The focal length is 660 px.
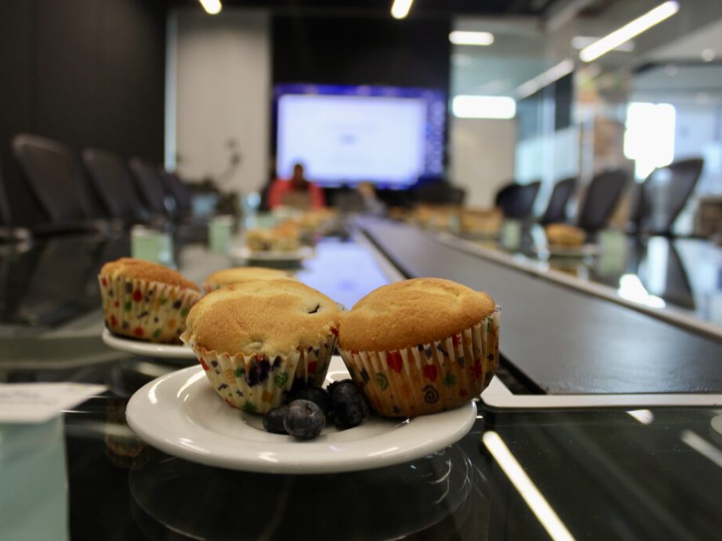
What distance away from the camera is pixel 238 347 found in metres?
0.52

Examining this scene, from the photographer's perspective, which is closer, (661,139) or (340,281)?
(340,281)

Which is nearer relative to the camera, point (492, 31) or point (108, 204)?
point (108, 204)

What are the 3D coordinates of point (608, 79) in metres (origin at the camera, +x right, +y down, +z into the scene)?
(3.90, -3.02, 10.47)

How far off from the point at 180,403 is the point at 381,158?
9729 mm

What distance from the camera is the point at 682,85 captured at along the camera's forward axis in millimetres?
12278

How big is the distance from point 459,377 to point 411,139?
968cm

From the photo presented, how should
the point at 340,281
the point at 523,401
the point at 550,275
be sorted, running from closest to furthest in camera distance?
the point at 523,401
the point at 340,281
the point at 550,275

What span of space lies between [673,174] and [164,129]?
285 inches

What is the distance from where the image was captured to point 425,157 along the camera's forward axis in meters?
9.95

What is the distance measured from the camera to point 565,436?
0.50 meters

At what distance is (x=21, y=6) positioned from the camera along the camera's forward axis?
5993 mm

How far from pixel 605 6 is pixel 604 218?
5.51 metres

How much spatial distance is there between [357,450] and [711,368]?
477 millimetres

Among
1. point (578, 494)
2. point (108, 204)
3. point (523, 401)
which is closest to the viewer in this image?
point (578, 494)

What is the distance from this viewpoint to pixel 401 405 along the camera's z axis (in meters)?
0.49

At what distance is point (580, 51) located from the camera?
10.5 meters

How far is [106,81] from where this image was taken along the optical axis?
7807mm

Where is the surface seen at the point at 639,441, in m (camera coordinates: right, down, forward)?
(0.21, 0.13, 0.49)

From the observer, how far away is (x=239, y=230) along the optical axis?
392 centimetres

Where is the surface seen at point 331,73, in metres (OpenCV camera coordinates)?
(-0.44, -2.93, 9.78)

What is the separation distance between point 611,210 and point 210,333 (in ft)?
17.8

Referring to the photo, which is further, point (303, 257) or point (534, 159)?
point (534, 159)
